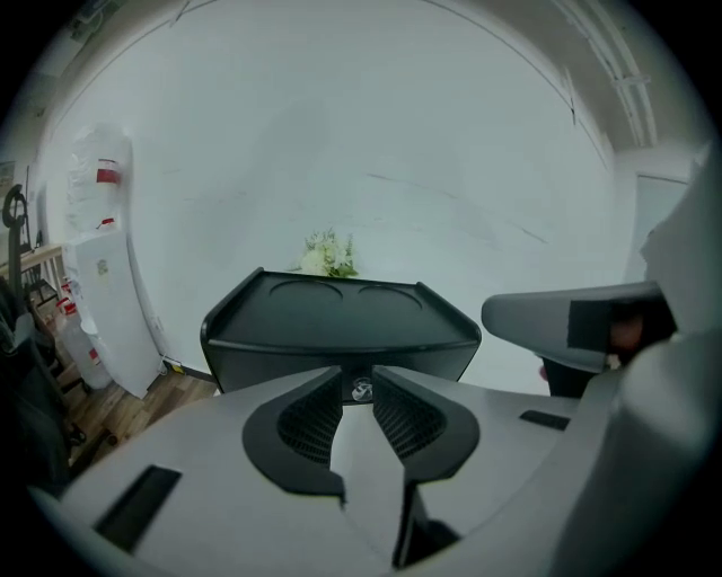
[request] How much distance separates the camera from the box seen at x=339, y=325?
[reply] Roughly 14.4 cm from the viewpoint.
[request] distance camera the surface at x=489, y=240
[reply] Estimated at 55.7 cm.
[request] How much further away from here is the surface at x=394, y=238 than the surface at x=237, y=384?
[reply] 40.8 cm, approximately.
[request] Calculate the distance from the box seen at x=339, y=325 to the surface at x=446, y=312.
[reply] Approximately 12.0 cm.
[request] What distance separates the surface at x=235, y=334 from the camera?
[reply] That's 10.3 cm.
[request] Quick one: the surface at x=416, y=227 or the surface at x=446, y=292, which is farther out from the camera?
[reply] I'd go with the surface at x=446, y=292.
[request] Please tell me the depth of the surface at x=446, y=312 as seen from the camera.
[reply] That's 17.8 cm.
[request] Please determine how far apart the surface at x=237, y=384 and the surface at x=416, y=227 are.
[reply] Approximately 57.1 cm.
